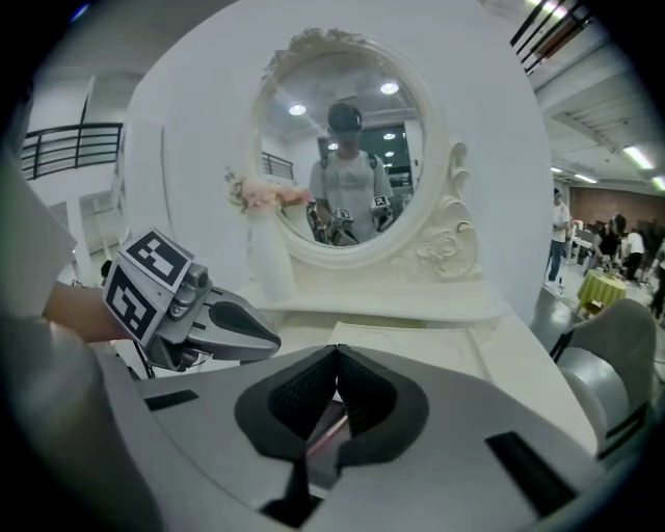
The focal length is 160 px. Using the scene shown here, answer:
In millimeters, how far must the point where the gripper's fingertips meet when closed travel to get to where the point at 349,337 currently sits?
166

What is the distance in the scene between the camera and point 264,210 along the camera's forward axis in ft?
1.08

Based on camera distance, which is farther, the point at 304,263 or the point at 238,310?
the point at 304,263

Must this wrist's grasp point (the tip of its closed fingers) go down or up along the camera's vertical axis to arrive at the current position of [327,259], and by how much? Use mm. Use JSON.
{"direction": "up", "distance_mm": 76}

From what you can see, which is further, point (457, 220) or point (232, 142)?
point (232, 142)

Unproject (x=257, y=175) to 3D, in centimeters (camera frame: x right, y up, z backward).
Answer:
(-23.4, 27.5, -39.7)

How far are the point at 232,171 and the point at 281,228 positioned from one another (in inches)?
7.01

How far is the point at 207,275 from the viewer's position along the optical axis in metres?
0.15

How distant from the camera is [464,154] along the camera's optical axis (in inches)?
9.08

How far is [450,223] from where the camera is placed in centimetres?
29.6

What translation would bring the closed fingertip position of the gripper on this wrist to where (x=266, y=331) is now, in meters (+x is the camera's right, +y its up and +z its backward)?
(-0.081, -0.027, -0.074)

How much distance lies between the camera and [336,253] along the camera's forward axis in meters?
0.40

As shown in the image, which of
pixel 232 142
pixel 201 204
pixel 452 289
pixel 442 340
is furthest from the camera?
pixel 201 204

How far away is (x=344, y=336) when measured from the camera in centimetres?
25.8

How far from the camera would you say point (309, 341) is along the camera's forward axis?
1.177 feet

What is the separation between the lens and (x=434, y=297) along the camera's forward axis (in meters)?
0.30

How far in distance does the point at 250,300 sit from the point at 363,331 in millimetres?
320

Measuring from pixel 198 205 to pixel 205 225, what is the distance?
0.10 m

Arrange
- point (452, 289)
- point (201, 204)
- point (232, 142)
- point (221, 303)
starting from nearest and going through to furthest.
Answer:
point (221, 303), point (452, 289), point (232, 142), point (201, 204)

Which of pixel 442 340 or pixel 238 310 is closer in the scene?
pixel 238 310

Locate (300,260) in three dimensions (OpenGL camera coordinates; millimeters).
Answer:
(-97, 21, -424)

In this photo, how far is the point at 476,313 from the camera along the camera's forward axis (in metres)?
0.23

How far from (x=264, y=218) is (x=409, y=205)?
0.34 meters

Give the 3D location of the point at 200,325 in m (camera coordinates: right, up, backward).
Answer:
(-0.138, -0.059, -0.125)

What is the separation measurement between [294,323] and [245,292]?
19.4 cm

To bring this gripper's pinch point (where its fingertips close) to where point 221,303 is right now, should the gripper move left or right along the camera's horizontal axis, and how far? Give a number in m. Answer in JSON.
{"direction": "left", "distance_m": 0.134}
